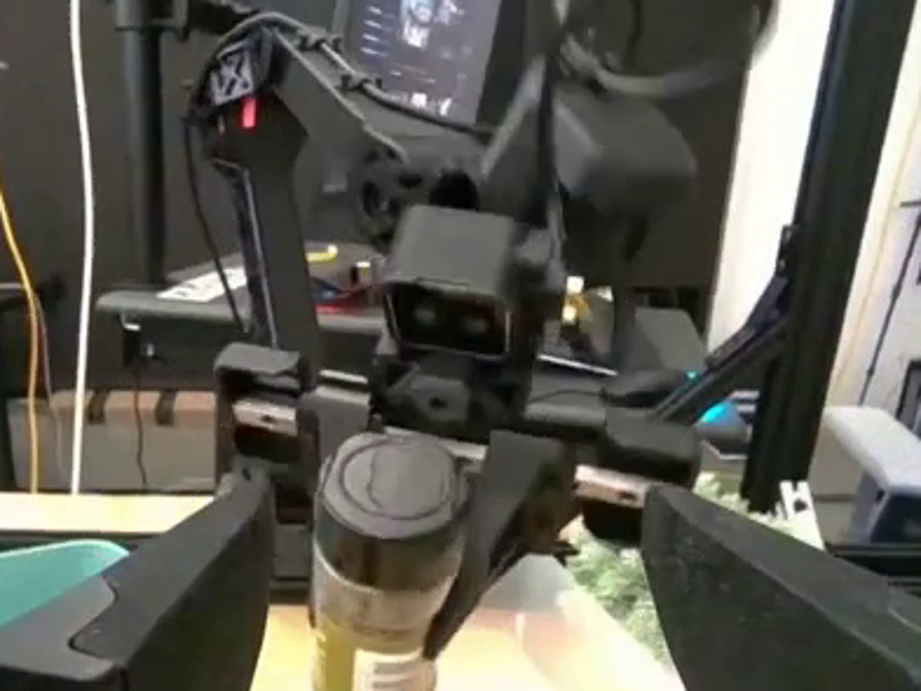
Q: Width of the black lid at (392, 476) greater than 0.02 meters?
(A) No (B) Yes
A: (B)
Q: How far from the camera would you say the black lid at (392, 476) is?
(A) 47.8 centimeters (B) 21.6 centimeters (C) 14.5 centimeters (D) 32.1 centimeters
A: (B)
